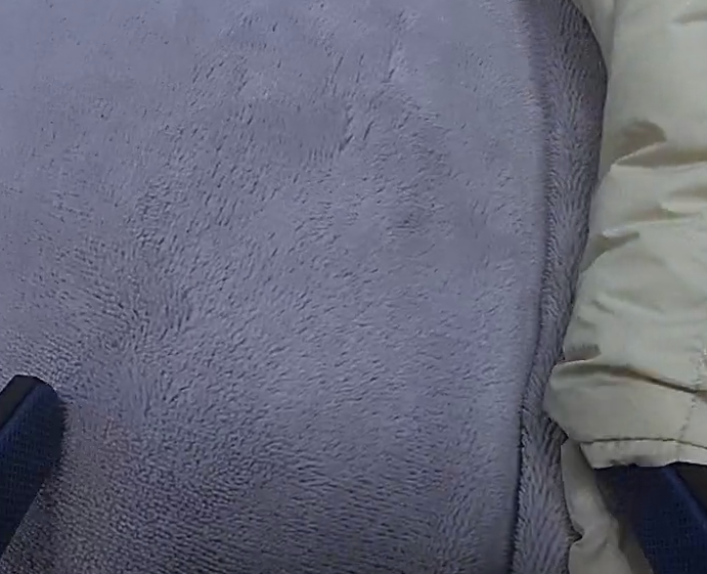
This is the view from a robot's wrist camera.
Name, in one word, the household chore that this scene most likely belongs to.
Folding
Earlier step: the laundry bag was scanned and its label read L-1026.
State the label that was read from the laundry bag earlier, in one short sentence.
The laundry bag's label read L-1026.
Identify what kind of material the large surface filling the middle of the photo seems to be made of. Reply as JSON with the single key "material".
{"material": "plush fleece"}
what depth is the lilac fleece blanket located at <132, 75> at
No need to be exact. Spell it out.
Fifteen centimetres
I'm wondering how far the lilac fleece blanket located at <132, 75> is from point <303, 169>. No need to be exact. Spell it out.
Six centimetres
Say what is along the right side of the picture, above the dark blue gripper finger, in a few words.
Crinkled pale beige-green fabric item
